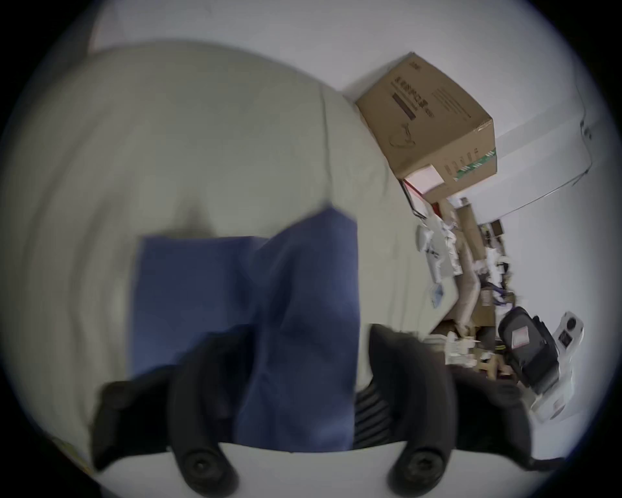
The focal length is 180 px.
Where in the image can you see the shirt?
[252,303]

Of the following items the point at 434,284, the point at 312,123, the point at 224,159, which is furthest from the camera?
the point at 434,284

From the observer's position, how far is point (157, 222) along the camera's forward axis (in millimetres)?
160

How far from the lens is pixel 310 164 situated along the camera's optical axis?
1.146 ft

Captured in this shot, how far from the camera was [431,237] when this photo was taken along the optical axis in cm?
63.5

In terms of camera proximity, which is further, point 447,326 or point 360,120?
point 447,326

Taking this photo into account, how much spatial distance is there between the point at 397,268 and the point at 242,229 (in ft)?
1.23

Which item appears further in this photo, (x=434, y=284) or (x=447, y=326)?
(x=447, y=326)

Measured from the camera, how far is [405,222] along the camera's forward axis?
0.56 meters

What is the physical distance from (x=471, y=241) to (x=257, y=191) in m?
1.64

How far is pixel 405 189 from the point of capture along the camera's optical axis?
2.235ft

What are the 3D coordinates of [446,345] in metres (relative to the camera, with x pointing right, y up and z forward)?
(0.612, -0.433, 0.610)

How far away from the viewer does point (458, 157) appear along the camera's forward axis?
540mm

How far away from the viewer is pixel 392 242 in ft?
1.48

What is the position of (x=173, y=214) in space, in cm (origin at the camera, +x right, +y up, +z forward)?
(-16.0, 4.1, 17.3)

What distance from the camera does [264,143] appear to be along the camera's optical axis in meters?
0.29

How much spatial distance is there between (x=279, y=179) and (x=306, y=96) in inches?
17.72

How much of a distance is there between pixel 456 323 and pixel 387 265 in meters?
0.92
